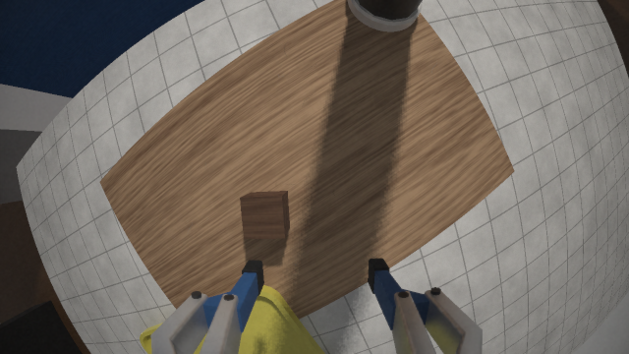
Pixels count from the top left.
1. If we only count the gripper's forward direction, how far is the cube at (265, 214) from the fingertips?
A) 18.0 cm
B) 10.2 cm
B) 10.2 cm
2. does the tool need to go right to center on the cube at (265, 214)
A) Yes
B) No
B) No
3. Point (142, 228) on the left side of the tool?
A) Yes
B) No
A) Yes
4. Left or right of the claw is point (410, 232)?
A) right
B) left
A) right
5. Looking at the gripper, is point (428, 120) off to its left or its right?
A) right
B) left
A) right
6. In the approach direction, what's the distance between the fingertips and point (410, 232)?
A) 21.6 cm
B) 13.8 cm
B) 13.8 cm
